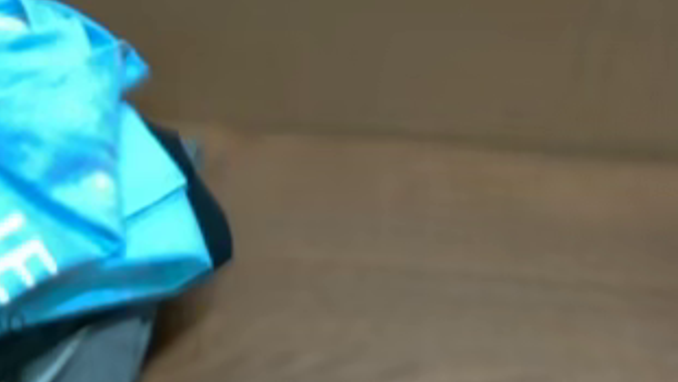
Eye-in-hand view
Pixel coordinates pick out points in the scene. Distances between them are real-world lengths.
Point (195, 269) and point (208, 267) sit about 8 millimeters from each other.
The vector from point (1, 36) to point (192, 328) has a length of 230 millimeters.
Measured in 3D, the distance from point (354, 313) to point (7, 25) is 294 millimeters.
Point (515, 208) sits 612 millimeters from the camera.
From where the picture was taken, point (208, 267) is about 407 millimeters away.
